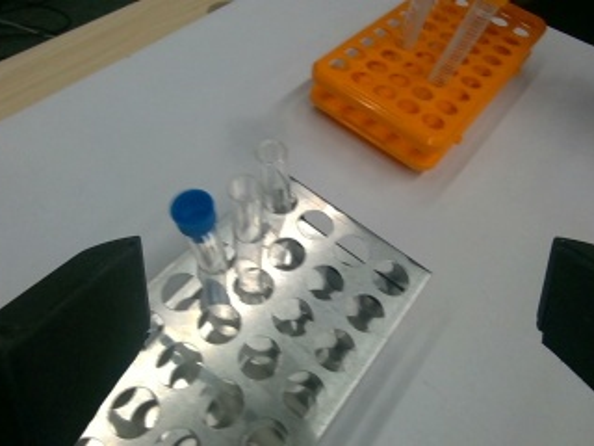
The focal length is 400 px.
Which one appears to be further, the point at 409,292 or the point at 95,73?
the point at 95,73

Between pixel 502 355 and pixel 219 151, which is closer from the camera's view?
pixel 502 355

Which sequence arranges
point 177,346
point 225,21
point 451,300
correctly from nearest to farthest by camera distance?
point 177,346
point 451,300
point 225,21

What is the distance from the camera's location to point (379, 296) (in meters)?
0.191

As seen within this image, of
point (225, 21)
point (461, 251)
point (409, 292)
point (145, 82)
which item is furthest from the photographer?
point (225, 21)

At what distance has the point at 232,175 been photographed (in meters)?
0.315

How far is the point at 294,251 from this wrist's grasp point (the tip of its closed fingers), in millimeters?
89

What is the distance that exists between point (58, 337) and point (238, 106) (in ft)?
1.047

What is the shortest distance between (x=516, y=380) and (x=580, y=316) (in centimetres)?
20.9

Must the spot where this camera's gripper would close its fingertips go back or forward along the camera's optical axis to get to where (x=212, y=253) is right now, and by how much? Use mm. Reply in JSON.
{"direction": "forward", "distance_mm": 63}

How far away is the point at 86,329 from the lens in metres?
0.067

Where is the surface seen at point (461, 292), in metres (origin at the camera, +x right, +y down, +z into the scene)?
(0.115, 0.049, 0.279)

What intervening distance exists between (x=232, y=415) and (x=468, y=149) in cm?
30.2

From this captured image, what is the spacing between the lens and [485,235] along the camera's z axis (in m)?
0.307

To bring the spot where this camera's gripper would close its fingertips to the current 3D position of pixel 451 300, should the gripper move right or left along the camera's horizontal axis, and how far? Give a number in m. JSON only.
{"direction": "right", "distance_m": 0.094}

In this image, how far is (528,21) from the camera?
39.3 centimetres

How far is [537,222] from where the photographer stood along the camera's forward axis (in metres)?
0.320

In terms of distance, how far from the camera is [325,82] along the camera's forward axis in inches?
12.57

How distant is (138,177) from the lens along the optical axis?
30.5cm

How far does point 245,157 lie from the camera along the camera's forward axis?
0.325 m

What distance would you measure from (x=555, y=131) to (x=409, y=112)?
0.174 metres

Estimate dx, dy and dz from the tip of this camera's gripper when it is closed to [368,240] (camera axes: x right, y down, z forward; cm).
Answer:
(2.4, 0.3, 9.5)

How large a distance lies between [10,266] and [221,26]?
30.0 cm

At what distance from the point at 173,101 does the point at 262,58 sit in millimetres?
102

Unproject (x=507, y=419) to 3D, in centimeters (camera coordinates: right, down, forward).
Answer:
(12.6, 11.7, 23.7)

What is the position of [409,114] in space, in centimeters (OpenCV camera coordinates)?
(8.9, -8.6, 31.7)

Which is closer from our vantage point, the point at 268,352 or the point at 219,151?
the point at 268,352
